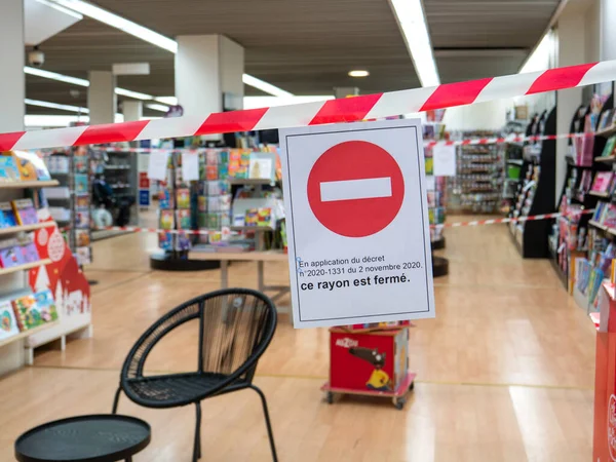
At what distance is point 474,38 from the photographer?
1102cm

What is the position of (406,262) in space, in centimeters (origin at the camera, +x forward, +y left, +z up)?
(177, -21, -7)

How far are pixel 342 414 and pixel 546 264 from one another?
6847 millimetres

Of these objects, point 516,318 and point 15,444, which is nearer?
point 15,444

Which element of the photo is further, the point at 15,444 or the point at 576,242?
the point at 576,242

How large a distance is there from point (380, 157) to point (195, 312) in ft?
7.17

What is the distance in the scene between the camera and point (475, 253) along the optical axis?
478 inches

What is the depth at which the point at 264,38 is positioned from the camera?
10.5 m

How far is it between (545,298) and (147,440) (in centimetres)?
614

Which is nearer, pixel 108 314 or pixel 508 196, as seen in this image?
pixel 108 314

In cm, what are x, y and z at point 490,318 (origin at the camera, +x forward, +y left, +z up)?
(710, -160, -77)

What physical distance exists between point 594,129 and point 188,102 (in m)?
4.90

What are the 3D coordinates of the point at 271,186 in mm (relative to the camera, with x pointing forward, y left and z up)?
(8055, 363, 444)

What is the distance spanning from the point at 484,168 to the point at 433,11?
41.1 ft

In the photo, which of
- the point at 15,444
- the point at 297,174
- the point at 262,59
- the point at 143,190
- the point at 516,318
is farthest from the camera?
the point at 143,190

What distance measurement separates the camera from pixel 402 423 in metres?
4.27

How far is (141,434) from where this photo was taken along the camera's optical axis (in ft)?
8.76

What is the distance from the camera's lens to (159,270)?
34.1 ft

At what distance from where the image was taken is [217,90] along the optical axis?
1010 centimetres

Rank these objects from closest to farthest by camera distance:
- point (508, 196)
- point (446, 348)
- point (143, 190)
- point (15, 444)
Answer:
point (15, 444) → point (446, 348) → point (508, 196) → point (143, 190)

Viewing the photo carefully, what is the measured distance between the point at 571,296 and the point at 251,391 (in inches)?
177

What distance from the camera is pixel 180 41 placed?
1014 centimetres

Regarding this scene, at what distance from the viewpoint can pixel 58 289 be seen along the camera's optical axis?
6.02m
